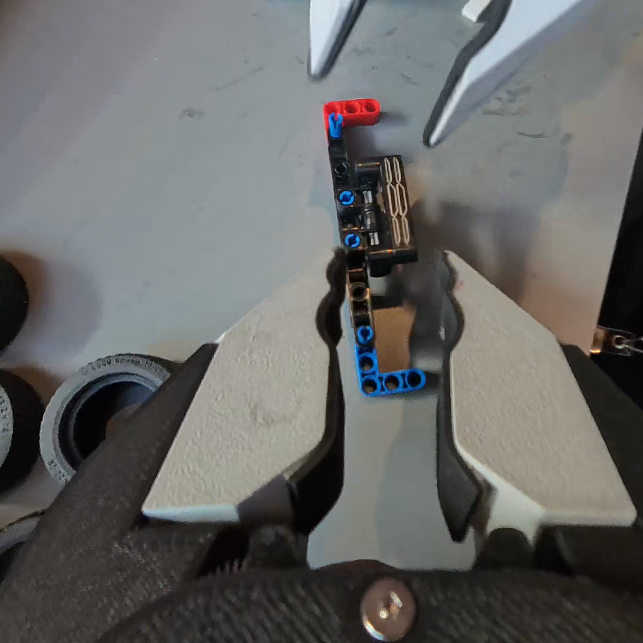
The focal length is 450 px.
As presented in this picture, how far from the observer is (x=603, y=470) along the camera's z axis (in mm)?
64

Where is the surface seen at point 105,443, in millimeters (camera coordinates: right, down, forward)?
(-34, 20, 81)

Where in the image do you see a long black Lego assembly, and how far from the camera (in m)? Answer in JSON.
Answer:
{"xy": [373, 208], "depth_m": 0.164}

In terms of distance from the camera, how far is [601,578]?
53 mm

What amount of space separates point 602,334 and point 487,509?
172 mm

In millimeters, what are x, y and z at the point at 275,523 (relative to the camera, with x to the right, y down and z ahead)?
(-6, 30, 70)

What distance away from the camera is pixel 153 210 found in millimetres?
186

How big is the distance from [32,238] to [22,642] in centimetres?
16.2

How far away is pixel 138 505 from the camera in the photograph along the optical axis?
71 millimetres

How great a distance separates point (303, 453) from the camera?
74mm

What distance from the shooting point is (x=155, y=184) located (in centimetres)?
18.8

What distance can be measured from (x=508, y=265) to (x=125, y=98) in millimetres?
172

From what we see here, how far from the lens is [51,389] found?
174 millimetres

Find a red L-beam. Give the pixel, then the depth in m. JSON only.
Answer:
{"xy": [350, 110], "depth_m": 0.181}

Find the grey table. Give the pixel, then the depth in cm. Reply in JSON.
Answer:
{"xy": [148, 139], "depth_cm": 19.2}

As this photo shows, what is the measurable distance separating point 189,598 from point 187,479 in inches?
0.77

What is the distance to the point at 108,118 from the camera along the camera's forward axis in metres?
0.195

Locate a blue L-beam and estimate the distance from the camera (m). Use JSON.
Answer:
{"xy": [390, 381], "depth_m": 0.162}
